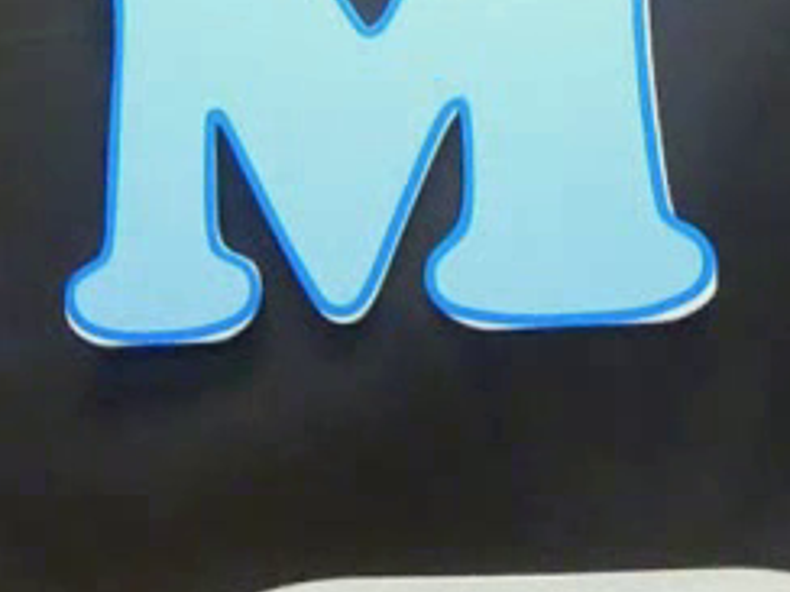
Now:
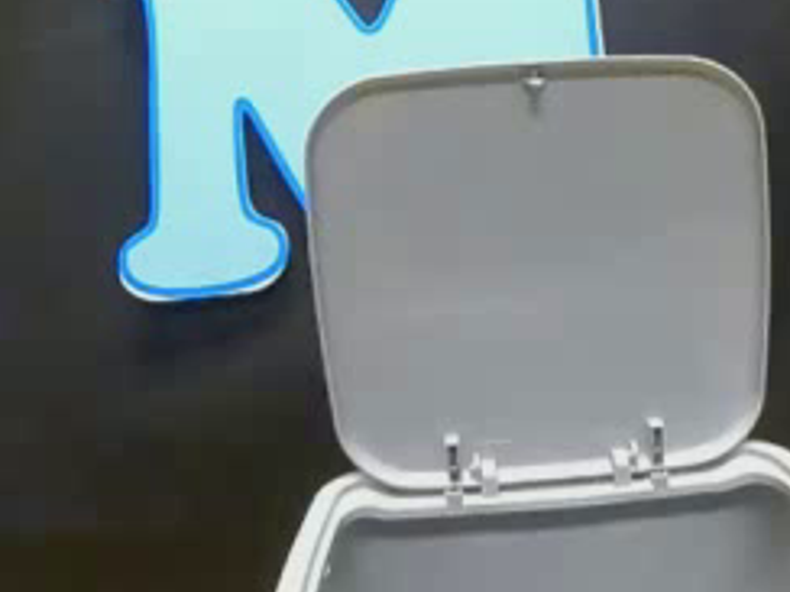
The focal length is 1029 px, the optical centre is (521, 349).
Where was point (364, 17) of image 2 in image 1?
[365, 17]
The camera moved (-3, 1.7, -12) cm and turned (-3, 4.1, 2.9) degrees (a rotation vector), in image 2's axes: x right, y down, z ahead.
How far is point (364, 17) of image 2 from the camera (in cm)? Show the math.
In image 1: (365, 17)
Lens distortion: too large to triangulate
Depth ~ 61.7 cm
